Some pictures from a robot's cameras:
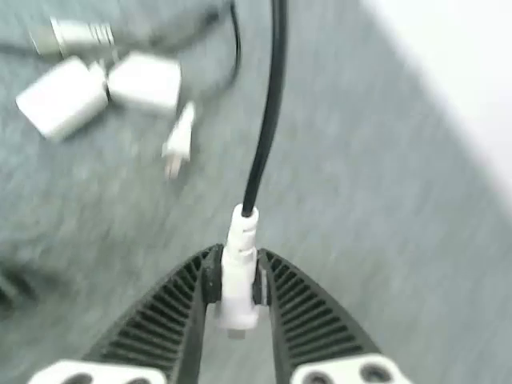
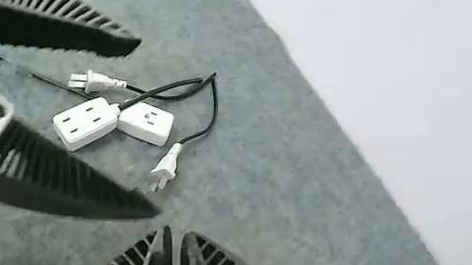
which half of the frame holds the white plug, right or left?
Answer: left
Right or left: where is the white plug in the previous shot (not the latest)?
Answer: left
